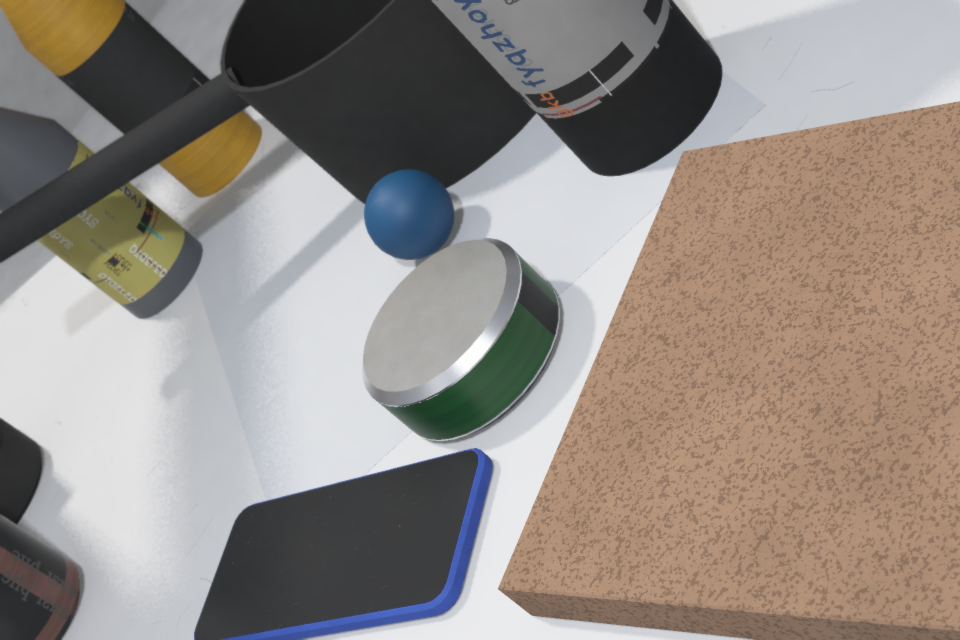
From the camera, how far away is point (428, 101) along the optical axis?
73.6 cm

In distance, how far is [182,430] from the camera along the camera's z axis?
0.799 metres

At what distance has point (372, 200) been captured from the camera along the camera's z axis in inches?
28.41

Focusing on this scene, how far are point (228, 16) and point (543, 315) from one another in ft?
10.024

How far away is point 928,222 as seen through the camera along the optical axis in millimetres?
507

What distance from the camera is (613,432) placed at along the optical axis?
0.546 m

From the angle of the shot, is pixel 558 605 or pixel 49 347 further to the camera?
pixel 49 347

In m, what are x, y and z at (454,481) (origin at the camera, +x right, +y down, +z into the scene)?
(-0.010, 0.064, 0.610)

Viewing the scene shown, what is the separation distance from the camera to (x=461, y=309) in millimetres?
630

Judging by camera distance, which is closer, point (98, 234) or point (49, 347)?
point (98, 234)

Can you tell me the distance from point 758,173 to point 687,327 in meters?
0.070

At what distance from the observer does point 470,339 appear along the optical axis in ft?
2.010

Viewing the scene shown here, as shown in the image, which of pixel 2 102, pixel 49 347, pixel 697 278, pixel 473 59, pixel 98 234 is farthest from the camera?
pixel 2 102

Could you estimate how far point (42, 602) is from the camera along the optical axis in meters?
0.739

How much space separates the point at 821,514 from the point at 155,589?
1.211 ft

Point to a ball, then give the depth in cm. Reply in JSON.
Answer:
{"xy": [409, 214], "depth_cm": 71.3}

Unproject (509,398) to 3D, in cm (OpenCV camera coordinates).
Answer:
(1.2, 3.1, 62.1)

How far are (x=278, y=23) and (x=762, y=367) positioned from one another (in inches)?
16.83
